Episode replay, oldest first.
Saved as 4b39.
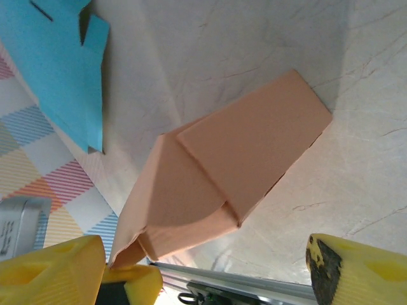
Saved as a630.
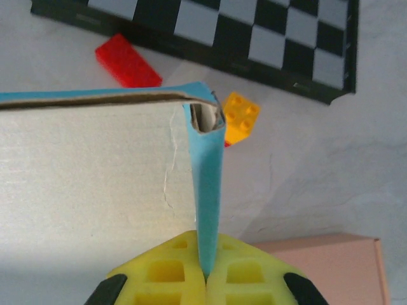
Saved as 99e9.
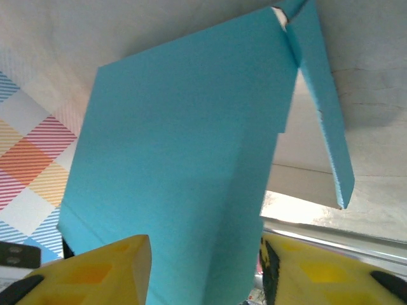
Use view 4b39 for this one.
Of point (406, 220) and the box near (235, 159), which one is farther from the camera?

Looks like point (406, 220).

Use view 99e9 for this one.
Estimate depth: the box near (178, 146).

Approximately 5.0 inches.

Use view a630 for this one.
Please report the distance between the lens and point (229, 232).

About 10.4 inches from the camera.

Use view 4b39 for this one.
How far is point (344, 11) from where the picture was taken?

Maybe 4.9 inches.

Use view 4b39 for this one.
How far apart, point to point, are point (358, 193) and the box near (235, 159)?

I get 4.5 inches.

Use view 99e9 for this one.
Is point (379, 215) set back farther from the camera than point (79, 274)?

Yes

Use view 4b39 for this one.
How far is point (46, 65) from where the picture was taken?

Around 13.6 inches.

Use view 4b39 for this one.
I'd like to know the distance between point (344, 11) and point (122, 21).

Around 7.6 inches.

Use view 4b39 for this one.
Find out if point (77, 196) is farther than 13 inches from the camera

Yes

